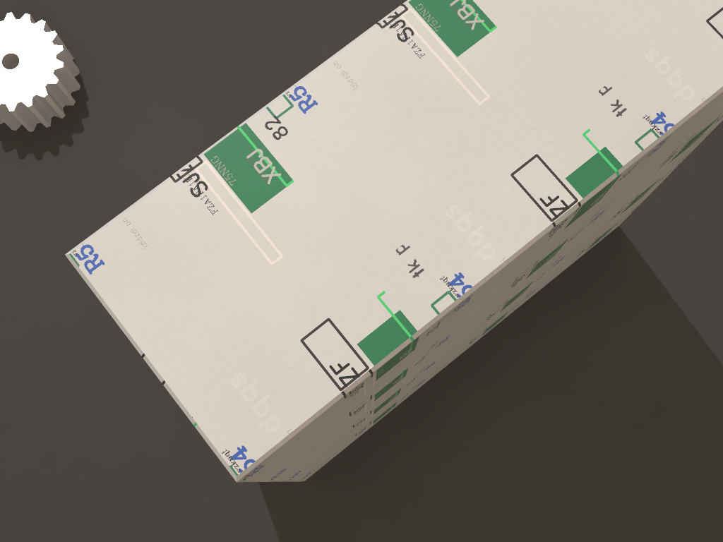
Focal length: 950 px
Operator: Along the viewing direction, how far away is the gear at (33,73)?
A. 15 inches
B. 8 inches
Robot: A
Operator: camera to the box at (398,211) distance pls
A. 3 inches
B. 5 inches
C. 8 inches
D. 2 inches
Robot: C
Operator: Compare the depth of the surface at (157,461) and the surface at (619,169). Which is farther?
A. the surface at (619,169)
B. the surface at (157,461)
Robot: B
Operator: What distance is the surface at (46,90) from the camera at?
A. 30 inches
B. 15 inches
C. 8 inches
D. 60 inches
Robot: B
